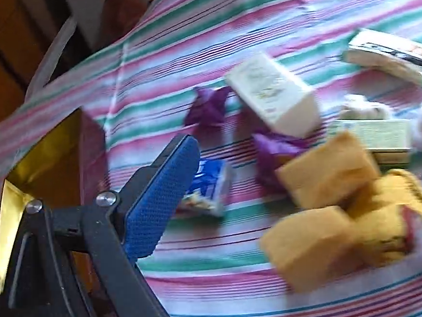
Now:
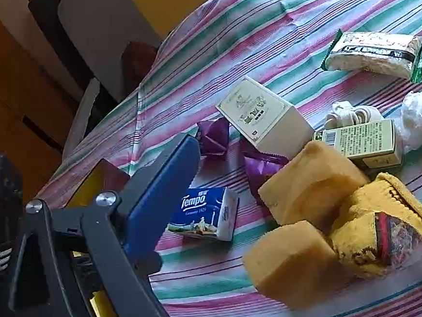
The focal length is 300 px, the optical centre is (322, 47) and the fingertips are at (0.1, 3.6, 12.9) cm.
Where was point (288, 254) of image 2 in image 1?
[318, 237]
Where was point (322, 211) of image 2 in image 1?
[338, 198]
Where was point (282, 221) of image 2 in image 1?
[307, 204]
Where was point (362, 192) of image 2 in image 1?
[382, 184]
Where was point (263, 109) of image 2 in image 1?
[280, 88]
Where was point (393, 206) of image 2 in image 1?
[411, 200]
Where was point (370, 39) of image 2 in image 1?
[390, 40]
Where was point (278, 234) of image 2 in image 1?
[307, 217]
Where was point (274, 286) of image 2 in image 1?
[294, 268]
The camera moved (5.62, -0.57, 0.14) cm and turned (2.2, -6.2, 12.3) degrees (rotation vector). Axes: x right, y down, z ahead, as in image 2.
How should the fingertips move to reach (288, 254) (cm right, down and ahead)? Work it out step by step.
Same point in image 1: (318, 237)
Lens distortion: too large to triangulate
Depth ≈ 14.0 cm
Right of the camera ≈ -2.0 cm
Down from the camera ≈ 11.7 cm
From the fingertips = (right, down, depth) − fingertips = (-2.0, 11.7, 14.0) − (0.1, 3.6, 12.9) = (-2.1, 8.1, 1.1) cm
Between the fingers? no
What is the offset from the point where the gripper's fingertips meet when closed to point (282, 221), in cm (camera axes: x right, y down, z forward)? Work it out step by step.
Same point in image 1: (307, 204)
Lens distortion: too large to triangulate
Depth ≈ 16.9 cm
Right of the camera ≈ -2.6 cm
Down from the camera ≈ 11.2 cm
From the fingertips = (right, down, depth) − fingertips = (-2.6, 11.2, 16.9) − (0.1, 3.6, 12.9) = (-2.7, 7.6, 4.0) cm
Between the fingers? no
